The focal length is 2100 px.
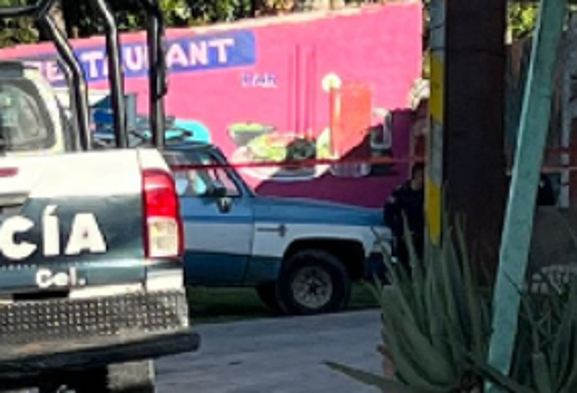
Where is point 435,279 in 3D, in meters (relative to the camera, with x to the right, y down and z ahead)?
(0.57, 0.32, 8.12)

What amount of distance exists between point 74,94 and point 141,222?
2064 mm

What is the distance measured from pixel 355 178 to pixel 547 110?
22.6 m

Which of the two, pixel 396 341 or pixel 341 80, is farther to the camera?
pixel 341 80

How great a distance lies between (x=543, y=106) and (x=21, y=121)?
16.1 ft

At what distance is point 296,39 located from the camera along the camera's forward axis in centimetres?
3191

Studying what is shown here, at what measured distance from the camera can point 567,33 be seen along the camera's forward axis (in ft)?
91.1

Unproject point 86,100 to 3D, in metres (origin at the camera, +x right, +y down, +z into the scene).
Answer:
(-1.25, -0.59, 13.01)

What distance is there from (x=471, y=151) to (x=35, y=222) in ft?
9.97

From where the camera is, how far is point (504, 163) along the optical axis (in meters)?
8.70

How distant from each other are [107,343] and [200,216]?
33.2 ft

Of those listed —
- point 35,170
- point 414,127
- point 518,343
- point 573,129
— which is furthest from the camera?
point 414,127

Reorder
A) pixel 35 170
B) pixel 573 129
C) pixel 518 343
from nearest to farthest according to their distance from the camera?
pixel 518 343, pixel 35 170, pixel 573 129

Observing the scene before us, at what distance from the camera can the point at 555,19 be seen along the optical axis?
8065 millimetres

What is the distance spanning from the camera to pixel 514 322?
7977 mm

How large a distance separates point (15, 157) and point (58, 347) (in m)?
1.01

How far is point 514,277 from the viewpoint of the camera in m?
7.95

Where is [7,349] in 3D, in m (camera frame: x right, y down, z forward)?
(-1.44, 0.78, 10.75)

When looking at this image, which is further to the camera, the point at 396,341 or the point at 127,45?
the point at 127,45

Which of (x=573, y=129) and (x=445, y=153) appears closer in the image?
(x=445, y=153)

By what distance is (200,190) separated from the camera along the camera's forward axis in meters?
21.1

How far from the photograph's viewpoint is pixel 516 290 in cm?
796

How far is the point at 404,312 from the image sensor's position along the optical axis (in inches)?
319
